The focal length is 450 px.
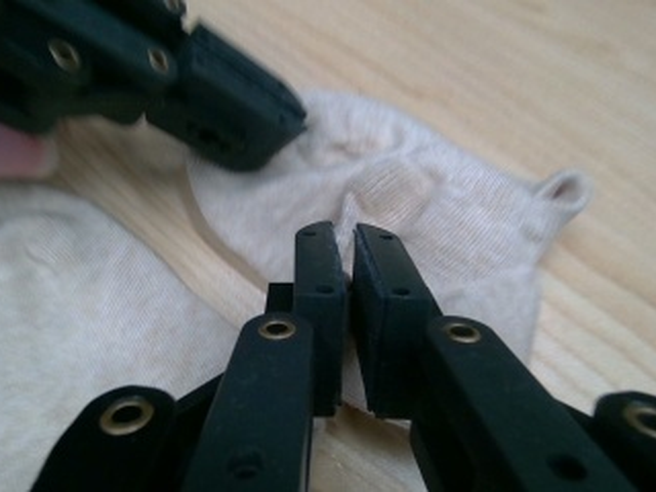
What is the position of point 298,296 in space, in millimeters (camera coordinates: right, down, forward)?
(-5, 8, 75)

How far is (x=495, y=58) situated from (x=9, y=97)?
0.18 metres

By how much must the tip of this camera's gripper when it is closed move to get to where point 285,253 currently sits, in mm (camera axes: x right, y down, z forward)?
(-14, -5, 2)

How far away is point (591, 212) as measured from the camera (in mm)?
155

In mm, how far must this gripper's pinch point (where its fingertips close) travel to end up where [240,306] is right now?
30

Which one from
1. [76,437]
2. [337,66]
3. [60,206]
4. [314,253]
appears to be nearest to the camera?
[76,437]

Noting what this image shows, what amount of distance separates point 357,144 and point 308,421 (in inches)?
3.97

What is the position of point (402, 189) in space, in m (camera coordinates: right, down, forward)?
(0.019, -0.015, 0.118)

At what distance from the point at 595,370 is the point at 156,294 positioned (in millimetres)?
122

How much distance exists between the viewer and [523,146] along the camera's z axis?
16.6 centimetres

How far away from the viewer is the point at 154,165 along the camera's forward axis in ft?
0.46

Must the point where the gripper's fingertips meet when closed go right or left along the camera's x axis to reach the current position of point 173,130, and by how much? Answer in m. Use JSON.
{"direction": "left", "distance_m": 0.045}

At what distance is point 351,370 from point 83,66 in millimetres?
82

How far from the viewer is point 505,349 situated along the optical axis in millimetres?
66

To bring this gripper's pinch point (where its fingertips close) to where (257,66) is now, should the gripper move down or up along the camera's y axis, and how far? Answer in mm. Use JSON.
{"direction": "up", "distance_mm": 57}

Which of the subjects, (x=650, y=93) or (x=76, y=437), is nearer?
(x=76, y=437)

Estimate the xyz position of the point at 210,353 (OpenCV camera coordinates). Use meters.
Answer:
(-0.030, 0.027, 0.112)

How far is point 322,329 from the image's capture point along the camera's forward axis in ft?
0.25

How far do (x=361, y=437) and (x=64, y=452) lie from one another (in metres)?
0.07

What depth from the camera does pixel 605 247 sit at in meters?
0.15

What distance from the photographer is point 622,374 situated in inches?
4.97

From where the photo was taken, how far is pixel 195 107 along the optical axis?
0.374ft

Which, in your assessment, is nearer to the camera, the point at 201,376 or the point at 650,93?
the point at 201,376

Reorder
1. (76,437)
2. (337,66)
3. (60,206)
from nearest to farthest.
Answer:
(76,437) → (60,206) → (337,66)

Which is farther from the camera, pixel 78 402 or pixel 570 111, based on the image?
pixel 570 111

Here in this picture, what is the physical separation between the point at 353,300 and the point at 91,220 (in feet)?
0.28

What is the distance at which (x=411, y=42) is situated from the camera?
190 mm
